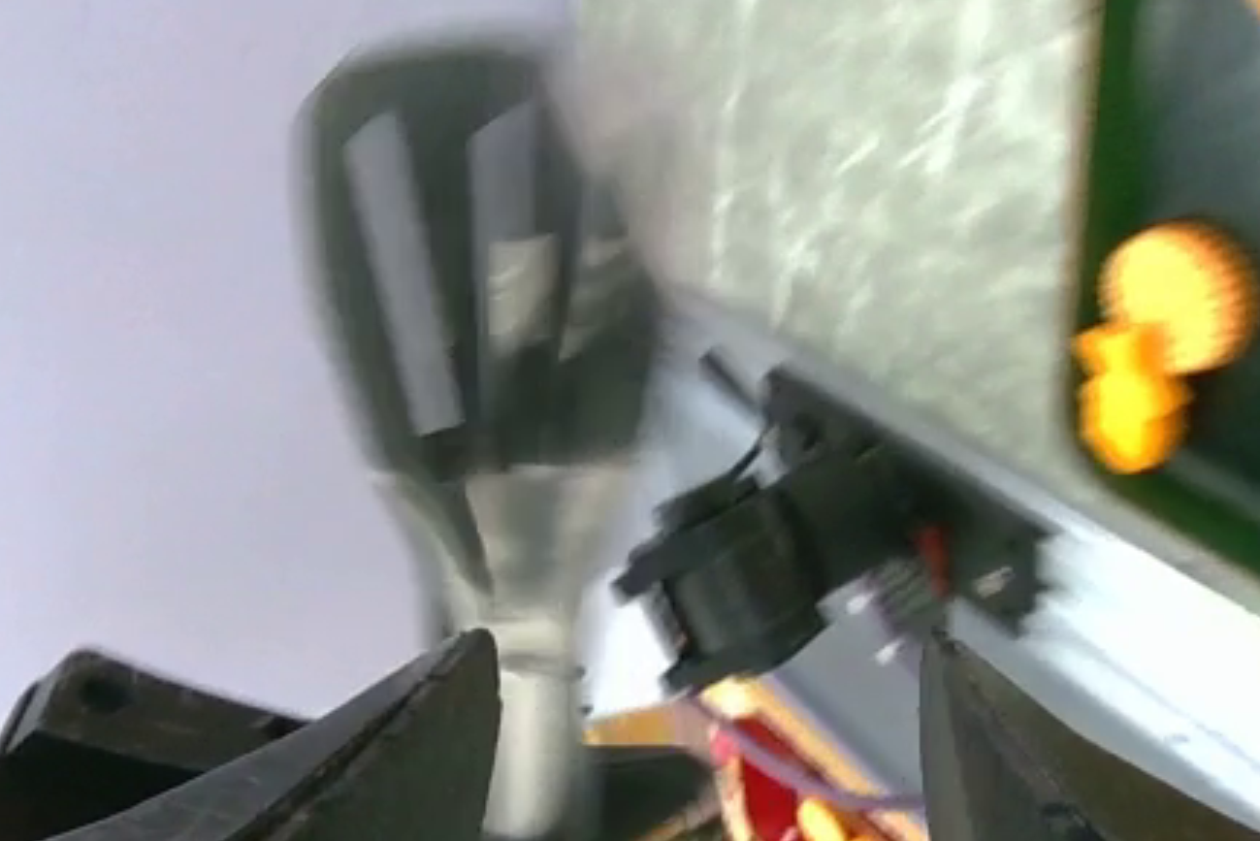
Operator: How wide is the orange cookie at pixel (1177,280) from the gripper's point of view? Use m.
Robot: 0.034 m
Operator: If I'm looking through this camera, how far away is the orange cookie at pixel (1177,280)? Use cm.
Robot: 35.9 cm
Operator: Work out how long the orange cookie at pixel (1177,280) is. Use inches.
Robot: 1.9 in
